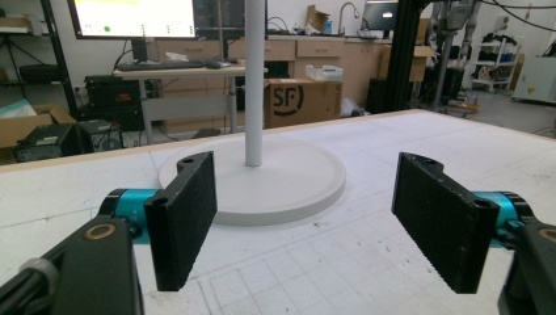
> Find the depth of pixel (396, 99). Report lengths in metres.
Roughly 1.41 m from the viewpoint.
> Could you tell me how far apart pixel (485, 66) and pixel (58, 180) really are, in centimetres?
It comes to 633 cm.
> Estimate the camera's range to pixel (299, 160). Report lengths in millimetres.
345 mm or so.
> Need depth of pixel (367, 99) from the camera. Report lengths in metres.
Roughly 3.37 m from the viewpoint.
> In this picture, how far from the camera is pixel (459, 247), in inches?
3 in.
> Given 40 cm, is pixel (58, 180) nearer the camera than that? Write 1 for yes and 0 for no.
1
